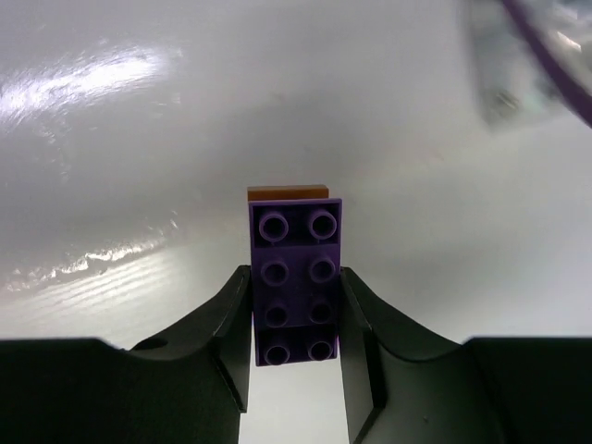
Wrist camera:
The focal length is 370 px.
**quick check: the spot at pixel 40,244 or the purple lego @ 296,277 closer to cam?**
The purple lego @ 296,277.

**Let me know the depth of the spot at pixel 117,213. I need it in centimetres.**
18.6 cm.

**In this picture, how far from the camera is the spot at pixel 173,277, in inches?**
7.8 in.

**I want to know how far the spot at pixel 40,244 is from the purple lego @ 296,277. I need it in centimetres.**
14.4 cm.

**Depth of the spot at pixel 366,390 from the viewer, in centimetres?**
8.3 cm.

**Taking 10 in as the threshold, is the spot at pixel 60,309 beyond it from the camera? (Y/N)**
N.

